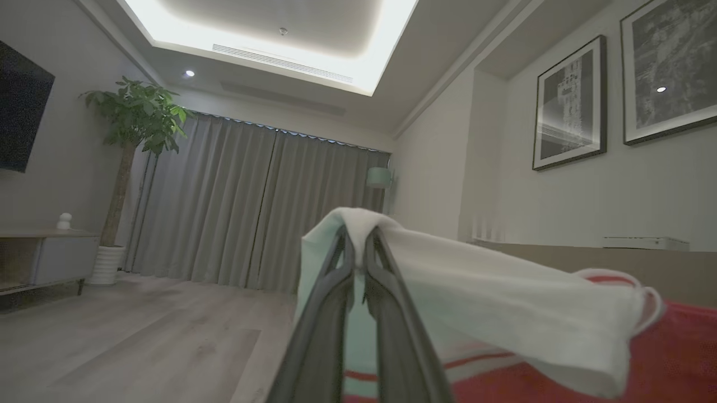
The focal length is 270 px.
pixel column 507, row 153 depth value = 1.8m
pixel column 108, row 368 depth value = 1.2m
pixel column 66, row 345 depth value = 1.3m
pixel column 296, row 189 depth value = 3.6m
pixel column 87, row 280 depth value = 2.3m
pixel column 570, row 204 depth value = 1.3m
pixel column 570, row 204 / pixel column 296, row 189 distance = 2.9m
